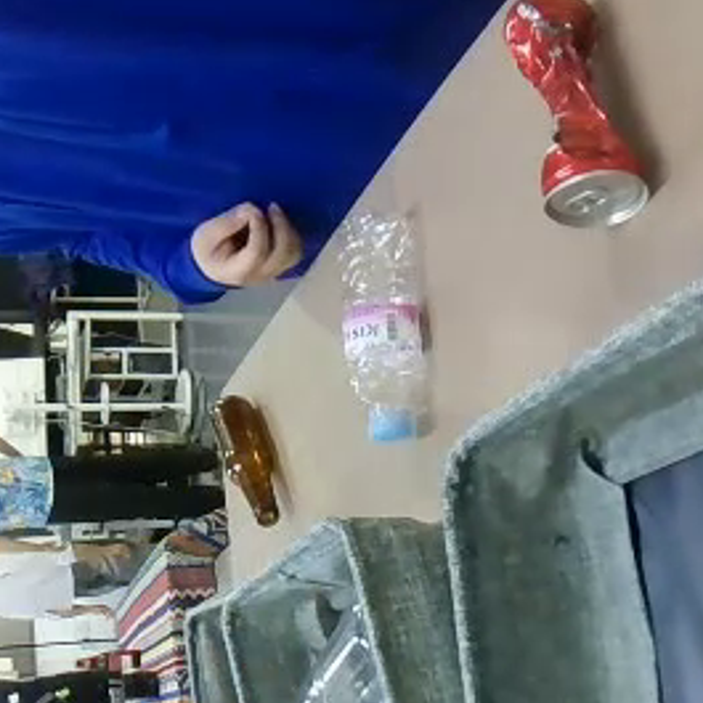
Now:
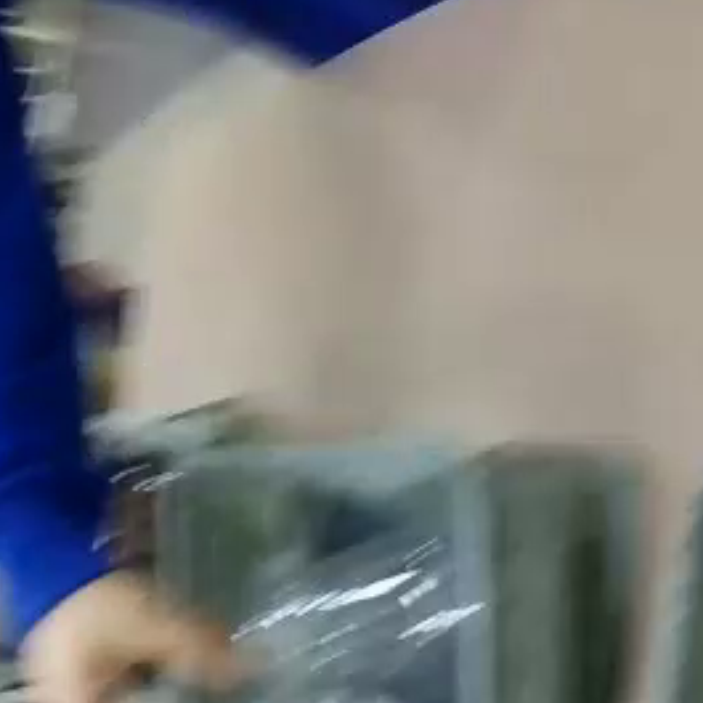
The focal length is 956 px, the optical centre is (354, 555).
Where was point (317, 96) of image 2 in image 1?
[297, 308]
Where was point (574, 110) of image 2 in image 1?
[423, 259]
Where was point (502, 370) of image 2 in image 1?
[425, 468]
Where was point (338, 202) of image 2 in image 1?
[323, 385]
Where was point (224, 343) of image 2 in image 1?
[283, 521]
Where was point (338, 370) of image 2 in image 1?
[346, 512]
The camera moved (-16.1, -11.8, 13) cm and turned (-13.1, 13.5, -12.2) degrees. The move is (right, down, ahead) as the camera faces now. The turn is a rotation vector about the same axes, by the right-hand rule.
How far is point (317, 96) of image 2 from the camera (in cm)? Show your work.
In image 1: (297, 308)
Lens distortion: too large to triangulate
Depth ≈ 70.5 cm
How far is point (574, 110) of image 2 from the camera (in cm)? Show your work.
In image 1: (423, 259)
Lens distortion: too large to triangulate
Depth ≈ 47.8 cm
